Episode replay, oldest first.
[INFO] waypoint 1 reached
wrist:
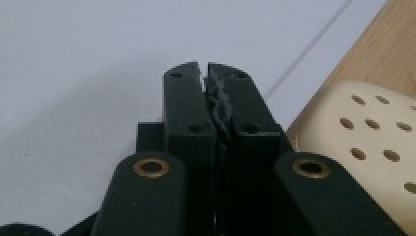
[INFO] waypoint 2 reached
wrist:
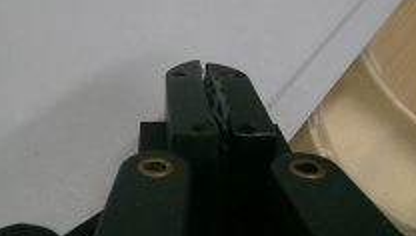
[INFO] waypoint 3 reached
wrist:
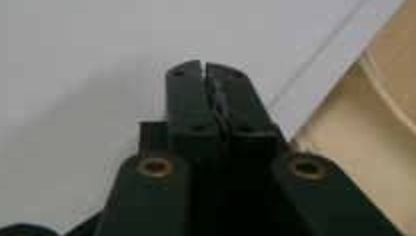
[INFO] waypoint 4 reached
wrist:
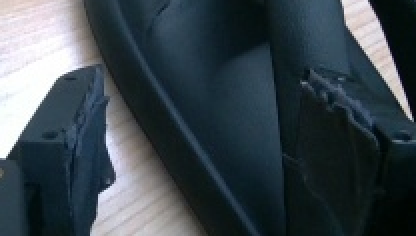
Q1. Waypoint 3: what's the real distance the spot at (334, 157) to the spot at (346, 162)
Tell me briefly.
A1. Straight line: 10 mm.

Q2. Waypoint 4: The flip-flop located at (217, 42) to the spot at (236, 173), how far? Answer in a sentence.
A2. I'd say 58 mm.

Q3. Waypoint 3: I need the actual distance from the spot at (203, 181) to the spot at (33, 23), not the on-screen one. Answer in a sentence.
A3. It's about 68 mm.

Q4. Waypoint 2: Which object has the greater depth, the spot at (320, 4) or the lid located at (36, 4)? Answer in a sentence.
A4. It would be the spot at (320, 4).

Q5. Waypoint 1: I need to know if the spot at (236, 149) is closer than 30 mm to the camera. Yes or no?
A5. no

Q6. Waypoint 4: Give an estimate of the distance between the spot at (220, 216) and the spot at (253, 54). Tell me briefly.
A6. approx 72 mm

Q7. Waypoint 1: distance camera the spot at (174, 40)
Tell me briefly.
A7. About 126 mm from the camera.

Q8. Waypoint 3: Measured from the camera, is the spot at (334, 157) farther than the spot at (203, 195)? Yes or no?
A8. yes

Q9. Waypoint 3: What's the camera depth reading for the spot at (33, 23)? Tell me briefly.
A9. Estimated at 112 mm.

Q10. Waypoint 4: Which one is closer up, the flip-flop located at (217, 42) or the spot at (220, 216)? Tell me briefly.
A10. The spot at (220, 216), by the look of it.

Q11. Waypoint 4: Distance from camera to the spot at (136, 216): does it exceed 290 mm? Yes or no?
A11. no

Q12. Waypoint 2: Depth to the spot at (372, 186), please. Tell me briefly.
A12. Close to 331 mm.

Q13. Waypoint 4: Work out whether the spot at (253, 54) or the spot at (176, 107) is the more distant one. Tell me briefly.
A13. The spot at (253, 54), by depth.

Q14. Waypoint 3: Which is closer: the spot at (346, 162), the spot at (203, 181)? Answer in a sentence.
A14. That would be the spot at (203, 181).

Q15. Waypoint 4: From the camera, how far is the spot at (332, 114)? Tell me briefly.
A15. Close to 93 mm.

